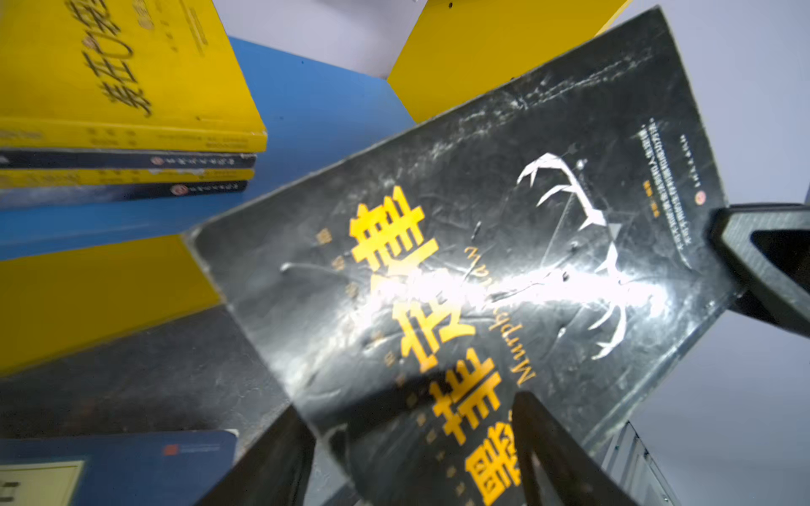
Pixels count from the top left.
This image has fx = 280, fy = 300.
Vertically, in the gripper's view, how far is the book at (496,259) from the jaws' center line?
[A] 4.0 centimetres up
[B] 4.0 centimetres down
[A] 4.0 centimetres up
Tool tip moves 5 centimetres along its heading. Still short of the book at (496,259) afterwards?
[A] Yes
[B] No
[B] No
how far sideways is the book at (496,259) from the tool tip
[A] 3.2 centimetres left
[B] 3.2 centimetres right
[B] 3.2 centimetres right
